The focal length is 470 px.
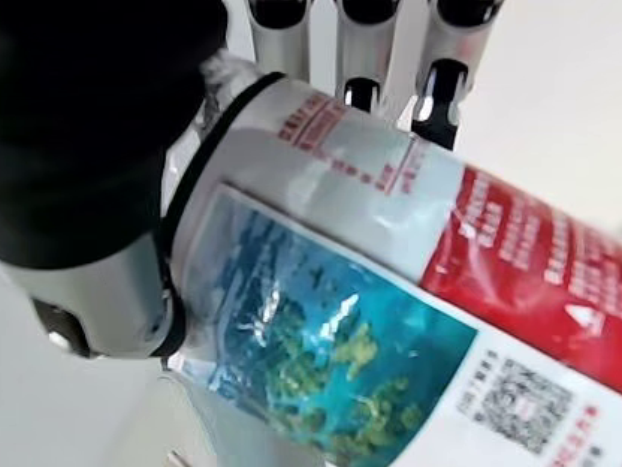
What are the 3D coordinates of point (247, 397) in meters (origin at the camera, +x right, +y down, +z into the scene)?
(-0.014, 0.035, 0.101)

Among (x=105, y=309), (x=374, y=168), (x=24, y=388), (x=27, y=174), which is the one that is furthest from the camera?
(x=24, y=388)

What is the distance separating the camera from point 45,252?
0.213 feet

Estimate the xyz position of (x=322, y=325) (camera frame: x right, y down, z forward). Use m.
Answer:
(0.002, 0.018, 0.094)

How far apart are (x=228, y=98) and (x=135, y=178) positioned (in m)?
0.045

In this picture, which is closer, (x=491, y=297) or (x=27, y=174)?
(x=27, y=174)

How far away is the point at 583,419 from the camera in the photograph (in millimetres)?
94

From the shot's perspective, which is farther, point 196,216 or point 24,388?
point 24,388

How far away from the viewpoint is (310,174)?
0.324ft

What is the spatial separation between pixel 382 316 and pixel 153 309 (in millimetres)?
44

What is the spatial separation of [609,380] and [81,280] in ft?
0.317

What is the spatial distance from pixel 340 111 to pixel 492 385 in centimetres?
6.4

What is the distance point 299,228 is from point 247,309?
0.019 meters

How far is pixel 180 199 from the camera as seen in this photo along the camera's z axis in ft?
0.306

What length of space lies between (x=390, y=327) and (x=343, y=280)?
1.2 centimetres

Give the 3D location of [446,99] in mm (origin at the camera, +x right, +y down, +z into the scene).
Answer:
(42, -42, 151)

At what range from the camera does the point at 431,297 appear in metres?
0.094

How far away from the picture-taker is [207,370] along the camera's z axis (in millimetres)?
103

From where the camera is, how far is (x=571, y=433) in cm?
9.4

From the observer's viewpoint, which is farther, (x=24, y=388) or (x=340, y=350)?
(x=24, y=388)

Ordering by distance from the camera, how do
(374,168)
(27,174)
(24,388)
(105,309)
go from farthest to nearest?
(24,388)
(374,168)
(105,309)
(27,174)

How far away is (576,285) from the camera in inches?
3.99

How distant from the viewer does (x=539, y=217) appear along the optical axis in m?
0.107
